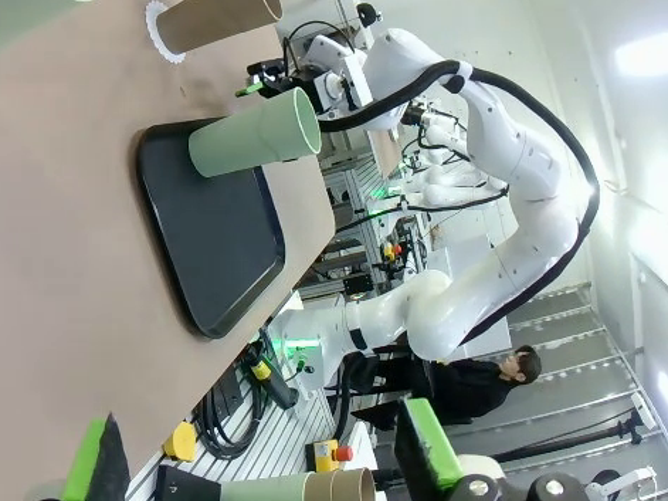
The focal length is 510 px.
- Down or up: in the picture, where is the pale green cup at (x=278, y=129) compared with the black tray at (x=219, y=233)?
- up
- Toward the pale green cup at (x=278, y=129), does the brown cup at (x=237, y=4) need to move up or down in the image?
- down
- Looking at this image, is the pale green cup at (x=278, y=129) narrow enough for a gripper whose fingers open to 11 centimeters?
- yes
